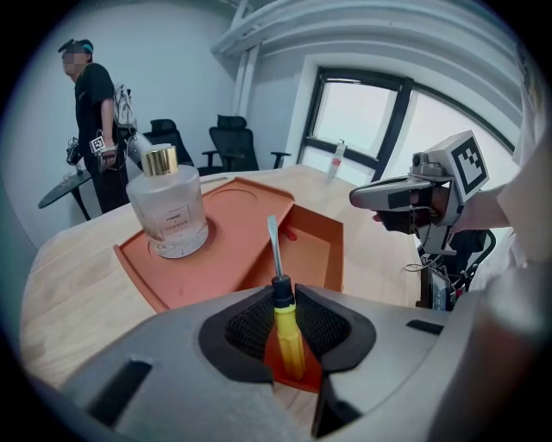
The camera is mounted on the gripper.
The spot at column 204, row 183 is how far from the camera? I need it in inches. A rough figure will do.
16 in
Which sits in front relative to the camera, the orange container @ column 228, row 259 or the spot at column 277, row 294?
The spot at column 277, row 294
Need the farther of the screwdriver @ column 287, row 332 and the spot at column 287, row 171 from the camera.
The spot at column 287, row 171
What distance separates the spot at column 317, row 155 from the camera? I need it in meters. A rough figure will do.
1.40 m
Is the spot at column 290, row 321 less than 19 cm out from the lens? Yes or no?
Yes
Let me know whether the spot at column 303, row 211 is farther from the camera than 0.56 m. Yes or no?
No
